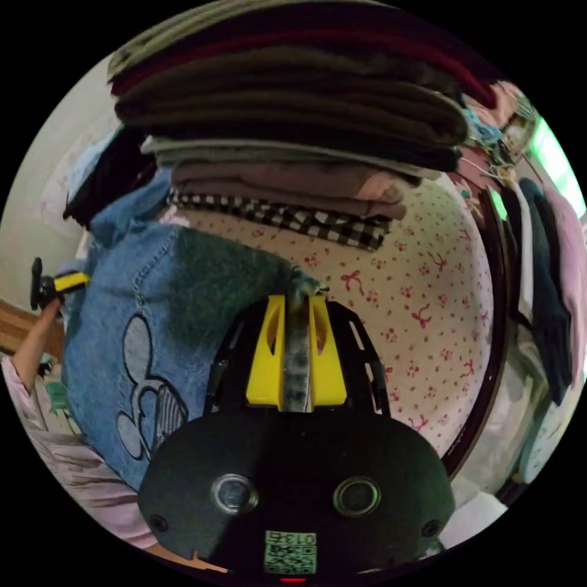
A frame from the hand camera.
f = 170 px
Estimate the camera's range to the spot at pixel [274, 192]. ~18.3 centimeters.
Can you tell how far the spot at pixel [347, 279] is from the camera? ~20.8 centimeters.
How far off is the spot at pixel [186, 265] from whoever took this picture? ~19.9 centimeters.
